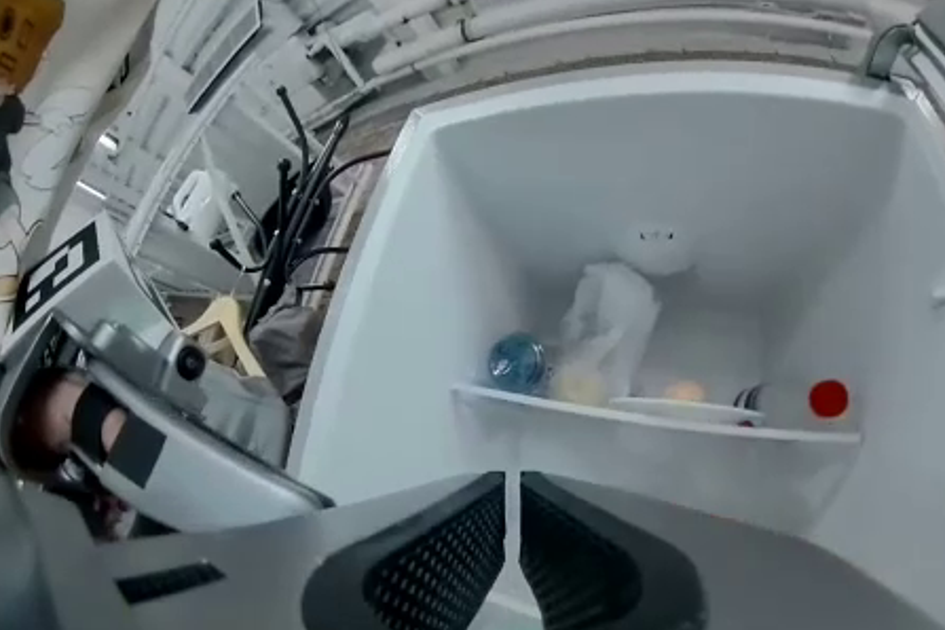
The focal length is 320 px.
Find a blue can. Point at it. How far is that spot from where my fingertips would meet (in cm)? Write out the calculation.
Where the fingertips would meet: pixel (488, 475), depth: about 10.7 cm
Blue can: pixel (519, 360), depth: about 35.3 cm
Forward = object depth - fingertip depth = 35.3 - 10.7 = 24.6 cm
Right of the fingertips: about 1.9 cm
Down from the fingertips: about -1.4 cm
Distance = sqrt(forward^2 + right^2 + down^2) = sqrt(24.6^2 + 1.9^2 + (-1.4)^2) = 24.7 cm
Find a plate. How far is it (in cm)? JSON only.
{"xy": [645, 409], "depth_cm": 27.9}
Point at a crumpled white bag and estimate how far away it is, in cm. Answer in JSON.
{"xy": [607, 322], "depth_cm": 39.4}
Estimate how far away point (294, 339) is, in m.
0.479
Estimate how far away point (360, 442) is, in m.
0.232
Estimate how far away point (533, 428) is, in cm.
56.8
